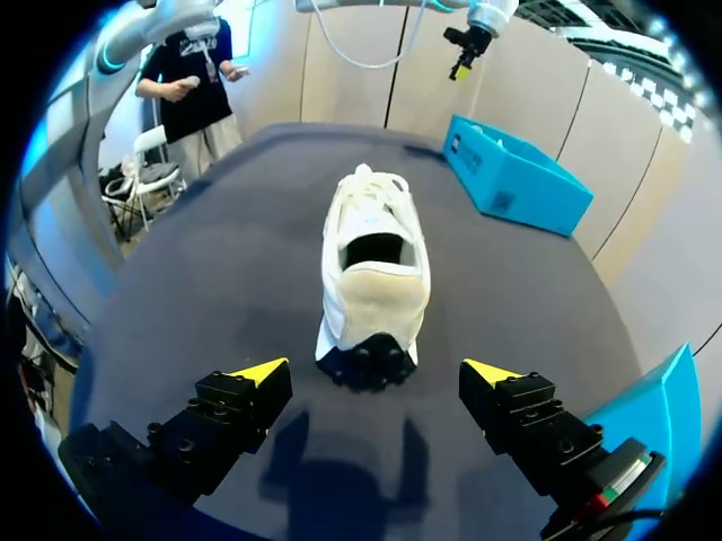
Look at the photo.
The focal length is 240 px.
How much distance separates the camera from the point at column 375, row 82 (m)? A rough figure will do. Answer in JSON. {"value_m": 1.22}
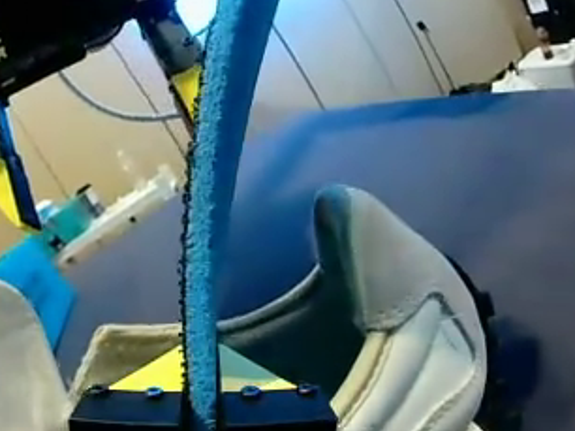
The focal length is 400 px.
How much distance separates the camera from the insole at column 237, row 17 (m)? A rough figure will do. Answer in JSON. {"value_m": 0.06}
